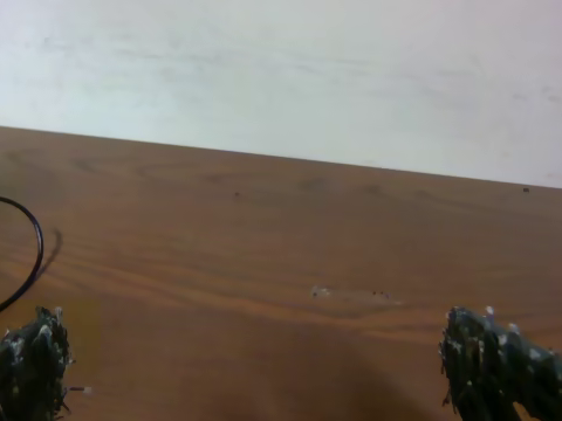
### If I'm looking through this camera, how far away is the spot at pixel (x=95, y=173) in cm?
50.1 centimetres

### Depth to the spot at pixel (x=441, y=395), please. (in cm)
28.0 centimetres

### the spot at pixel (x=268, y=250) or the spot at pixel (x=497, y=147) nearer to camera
The spot at pixel (x=268, y=250)

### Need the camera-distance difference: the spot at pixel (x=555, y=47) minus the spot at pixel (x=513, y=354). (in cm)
44.4 centimetres

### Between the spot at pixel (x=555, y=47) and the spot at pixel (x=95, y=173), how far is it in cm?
62.9 centimetres

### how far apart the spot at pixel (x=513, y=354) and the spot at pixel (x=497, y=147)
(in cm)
59.2 centimetres

